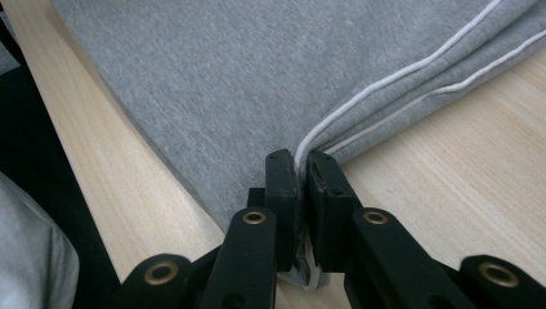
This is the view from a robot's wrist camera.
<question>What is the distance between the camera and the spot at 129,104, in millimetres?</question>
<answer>Approx. 141 mm</answer>
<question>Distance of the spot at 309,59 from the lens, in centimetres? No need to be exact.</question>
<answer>Approx. 15 cm</answer>
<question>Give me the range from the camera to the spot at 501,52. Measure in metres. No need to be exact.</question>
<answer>Approx. 0.14 m</answer>
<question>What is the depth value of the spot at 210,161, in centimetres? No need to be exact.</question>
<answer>Approx. 11 cm</answer>
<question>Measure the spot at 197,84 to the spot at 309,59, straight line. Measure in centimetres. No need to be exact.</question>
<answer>Approx. 6 cm</answer>
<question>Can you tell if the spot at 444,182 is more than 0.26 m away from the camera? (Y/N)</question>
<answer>N</answer>
